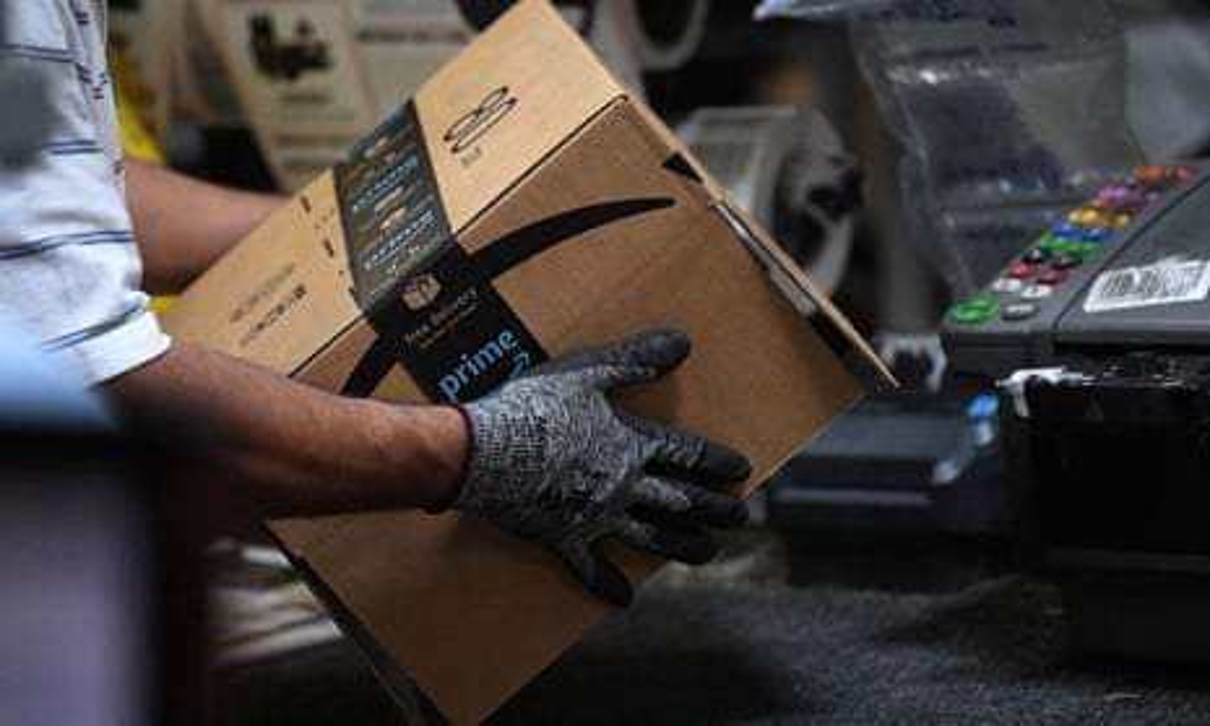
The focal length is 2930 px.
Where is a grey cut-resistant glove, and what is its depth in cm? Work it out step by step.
Pixel: (599, 464)
Endpoints: (464, 409), (745, 521)
Apparent size = sqrt((745 - 464)^2 + (521 - 409)^2) = 302 px
Physical size: about 19.0 cm
Distance from the camera = focal length * physical size / apparent size = 2930 * 19.0 / 302 = 184.3 cm
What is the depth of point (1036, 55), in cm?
225.0
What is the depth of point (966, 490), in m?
2.073
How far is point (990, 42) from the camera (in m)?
2.252
